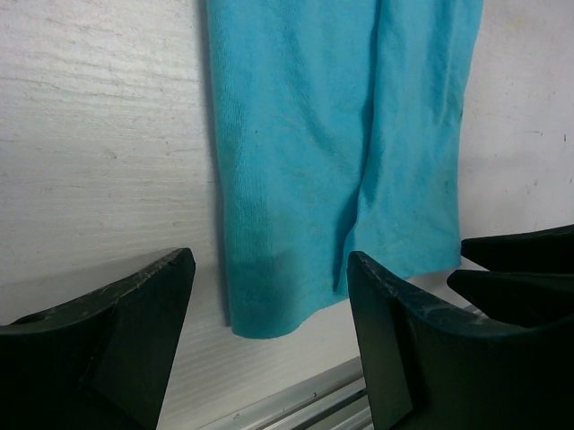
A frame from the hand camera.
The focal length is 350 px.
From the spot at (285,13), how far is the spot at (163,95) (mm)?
65 mm
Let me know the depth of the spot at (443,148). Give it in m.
0.234 m
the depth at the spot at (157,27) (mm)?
128 mm
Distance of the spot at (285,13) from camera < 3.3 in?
No
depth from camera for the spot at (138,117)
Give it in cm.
13.0 cm
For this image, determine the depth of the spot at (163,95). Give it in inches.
5.3 in
